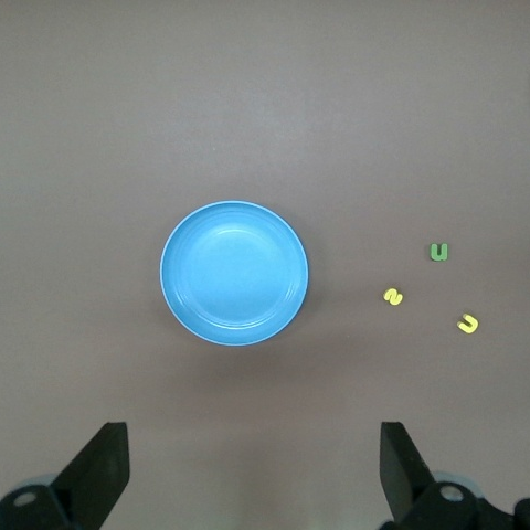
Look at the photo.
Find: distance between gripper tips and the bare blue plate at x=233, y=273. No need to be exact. That's about 44 cm.
